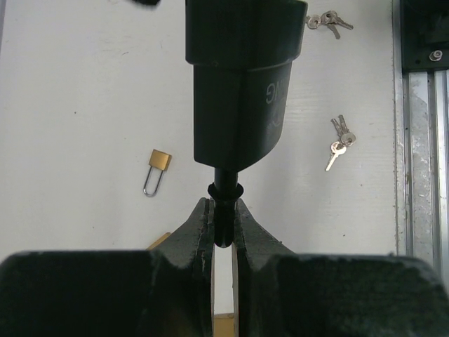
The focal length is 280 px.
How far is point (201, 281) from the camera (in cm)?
7.3
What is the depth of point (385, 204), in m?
0.354
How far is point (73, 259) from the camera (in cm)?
3.4
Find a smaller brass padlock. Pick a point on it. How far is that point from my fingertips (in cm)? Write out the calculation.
Where the fingertips would meet: at (224, 204), depth ≈ 14.9 cm
Smaller brass padlock: at (159, 159), depth ≈ 42.5 cm
Forward = object depth - fingertip depth = 42.5 - 14.9 = 27.6 cm
Right of the fingertips ≈ -10.1 cm
Down from the fingertips ≈ -3.6 cm
Straight-line distance = √(forward² + right² + down²) = √(27.6² + (-10.1)² + (-3.6)²) = 29.6 cm
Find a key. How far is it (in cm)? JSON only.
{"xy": [337, 149], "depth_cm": 37.4}
